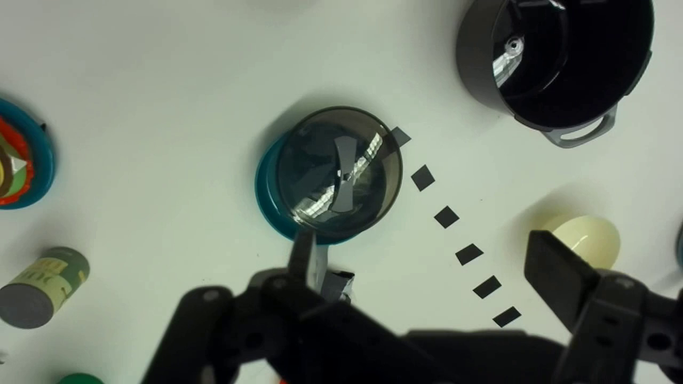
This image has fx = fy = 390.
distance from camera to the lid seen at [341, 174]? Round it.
0.33 metres
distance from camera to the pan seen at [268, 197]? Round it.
0.36 metres
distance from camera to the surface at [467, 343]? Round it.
0.09 metres
